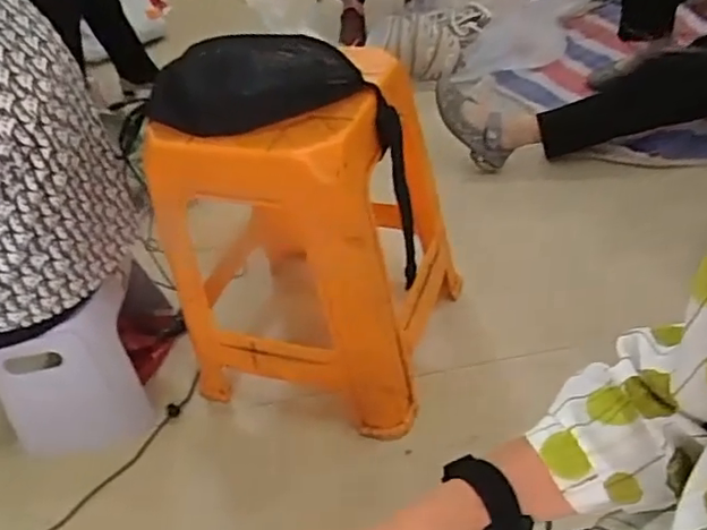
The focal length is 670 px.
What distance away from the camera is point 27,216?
2.779ft

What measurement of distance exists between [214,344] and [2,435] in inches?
18.19

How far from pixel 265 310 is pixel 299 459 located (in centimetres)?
33.3

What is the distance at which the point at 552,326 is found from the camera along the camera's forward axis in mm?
1127

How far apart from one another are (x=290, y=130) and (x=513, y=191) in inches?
28.76

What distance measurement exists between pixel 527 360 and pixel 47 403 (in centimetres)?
76.4

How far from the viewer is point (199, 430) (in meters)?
1.08

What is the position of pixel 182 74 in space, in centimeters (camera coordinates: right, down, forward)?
(-21.7, -24.3, 85.4)

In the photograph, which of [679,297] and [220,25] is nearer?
[679,297]

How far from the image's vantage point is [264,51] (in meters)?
0.86

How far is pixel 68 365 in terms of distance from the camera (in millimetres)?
1013

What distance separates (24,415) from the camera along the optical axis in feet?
3.46

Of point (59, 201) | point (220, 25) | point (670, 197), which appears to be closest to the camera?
point (59, 201)

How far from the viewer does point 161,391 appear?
45.21 inches

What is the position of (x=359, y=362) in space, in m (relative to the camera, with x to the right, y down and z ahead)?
(0.009, 0.136, 0.933)

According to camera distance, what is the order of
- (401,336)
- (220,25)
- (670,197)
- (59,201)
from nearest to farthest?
(59,201) → (401,336) → (670,197) → (220,25)

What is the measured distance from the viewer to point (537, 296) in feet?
3.90

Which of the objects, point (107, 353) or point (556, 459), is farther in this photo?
point (107, 353)

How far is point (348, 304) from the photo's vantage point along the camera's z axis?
886 mm

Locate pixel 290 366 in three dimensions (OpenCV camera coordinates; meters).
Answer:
(-0.094, 0.152, 1.006)

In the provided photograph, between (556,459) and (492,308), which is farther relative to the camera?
(492,308)

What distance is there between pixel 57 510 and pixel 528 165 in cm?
110.9

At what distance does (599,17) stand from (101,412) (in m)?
1.71
